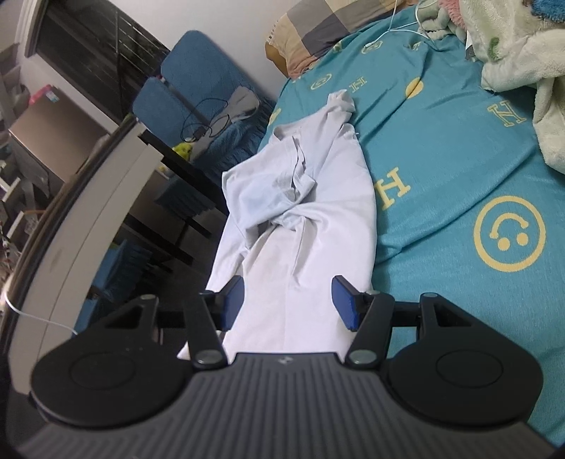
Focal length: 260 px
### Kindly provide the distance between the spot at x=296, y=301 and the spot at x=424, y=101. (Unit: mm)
Roughly 348 mm.

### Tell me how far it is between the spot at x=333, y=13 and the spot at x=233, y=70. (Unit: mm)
Around 658 mm, point to point.

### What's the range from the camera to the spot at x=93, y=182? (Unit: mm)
Roughly 620 mm.

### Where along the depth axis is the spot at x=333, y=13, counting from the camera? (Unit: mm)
Roughly 740 mm.

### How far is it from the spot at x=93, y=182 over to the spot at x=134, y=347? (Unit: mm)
Just about 790 mm.

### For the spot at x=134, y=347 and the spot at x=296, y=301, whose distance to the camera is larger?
The spot at x=296, y=301.

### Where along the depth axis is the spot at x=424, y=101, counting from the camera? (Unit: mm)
342 mm or so.

